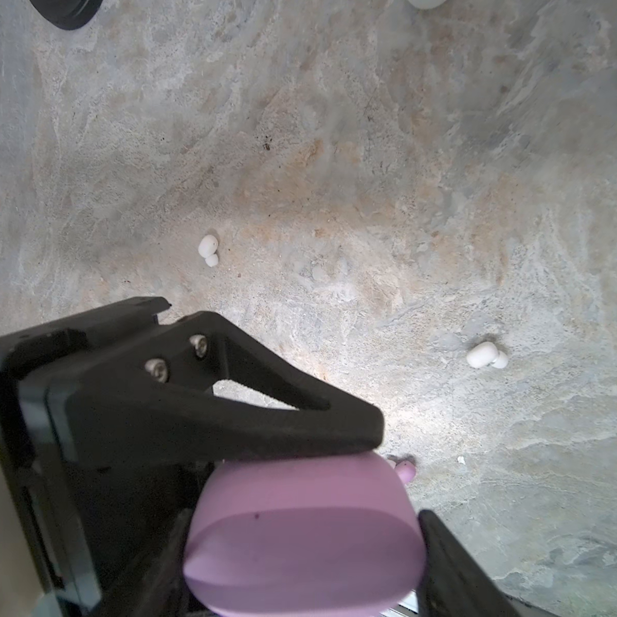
my fingertips and the lilac case @ (304, 527): how far apart, in mm?
19
